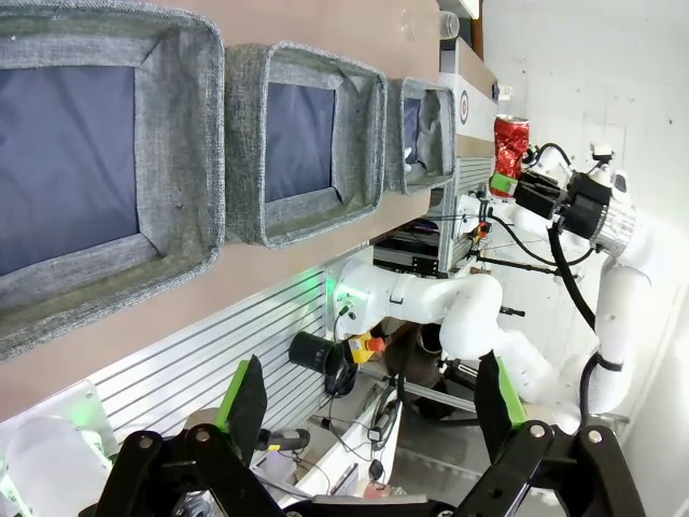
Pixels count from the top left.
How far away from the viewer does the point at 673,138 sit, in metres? It's roughly 2.3m from the lens.
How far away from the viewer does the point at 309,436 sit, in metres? It's roughly 1.0m from the lens.
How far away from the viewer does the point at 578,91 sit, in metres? It's roughly 2.6m from the lens.
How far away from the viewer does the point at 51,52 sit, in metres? It's roughly 0.2m from the lens.
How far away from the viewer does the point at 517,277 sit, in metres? It's roughly 3.3m from the lens.
